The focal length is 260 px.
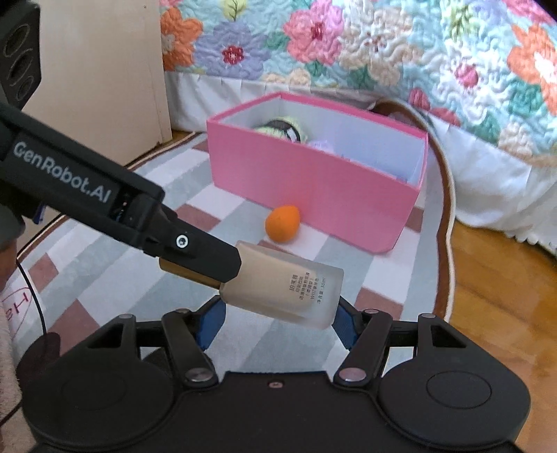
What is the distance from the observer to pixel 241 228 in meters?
0.331

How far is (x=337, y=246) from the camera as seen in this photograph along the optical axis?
1.040 feet

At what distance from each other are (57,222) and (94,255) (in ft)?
0.474

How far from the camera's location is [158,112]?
1.494ft

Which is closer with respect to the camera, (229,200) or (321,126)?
(229,200)

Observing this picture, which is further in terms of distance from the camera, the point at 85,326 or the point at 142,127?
the point at 142,127

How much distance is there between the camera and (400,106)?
0.383 metres

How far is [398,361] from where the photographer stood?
0.695 feet

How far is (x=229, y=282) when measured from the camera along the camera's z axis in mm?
122

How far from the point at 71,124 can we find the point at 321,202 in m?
0.412

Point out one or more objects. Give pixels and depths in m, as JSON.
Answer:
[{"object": "orange egg-shaped sponge", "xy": [283, 223], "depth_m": 0.297}, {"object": "open pink box", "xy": [306, 181], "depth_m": 0.293}, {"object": "floral quilt", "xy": [383, 52], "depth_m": 0.315}, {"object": "frosted beige foundation bottle", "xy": [285, 289], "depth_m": 0.121}, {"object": "pale cabinet", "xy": [104, 70], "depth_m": 0.296}]

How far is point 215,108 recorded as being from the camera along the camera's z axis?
19.86 inches

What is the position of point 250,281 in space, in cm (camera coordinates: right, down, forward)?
(-1.2, 1.9, 12.3)

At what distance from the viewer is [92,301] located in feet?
0.783

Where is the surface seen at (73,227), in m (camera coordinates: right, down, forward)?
(-0.315, -0.023, 0.318)

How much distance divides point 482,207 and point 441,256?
0.140 m

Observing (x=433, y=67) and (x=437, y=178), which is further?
(x=437, y=178)

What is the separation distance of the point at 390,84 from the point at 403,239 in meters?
0.273
